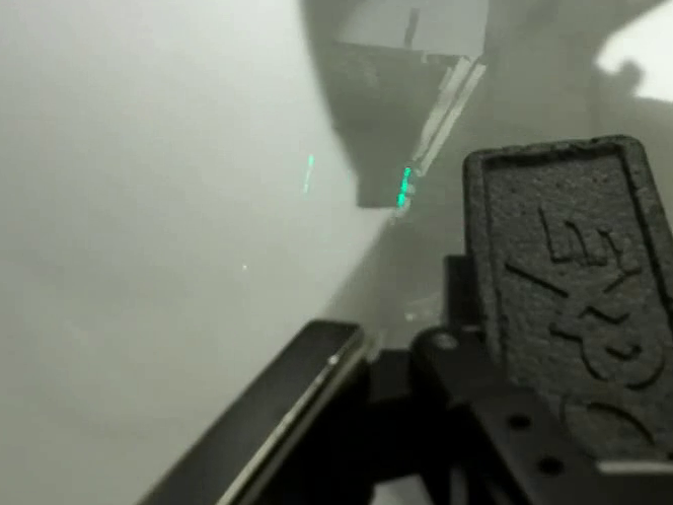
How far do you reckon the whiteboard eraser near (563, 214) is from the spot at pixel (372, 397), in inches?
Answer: 2.9 inches
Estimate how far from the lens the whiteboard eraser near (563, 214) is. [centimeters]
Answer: 16.6 centimeters
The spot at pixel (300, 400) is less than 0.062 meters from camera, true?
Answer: nope
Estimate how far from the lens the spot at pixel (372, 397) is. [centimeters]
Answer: 11.8 centimeters
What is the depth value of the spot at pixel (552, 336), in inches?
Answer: 5.8 inches
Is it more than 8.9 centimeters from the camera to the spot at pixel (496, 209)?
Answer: yep
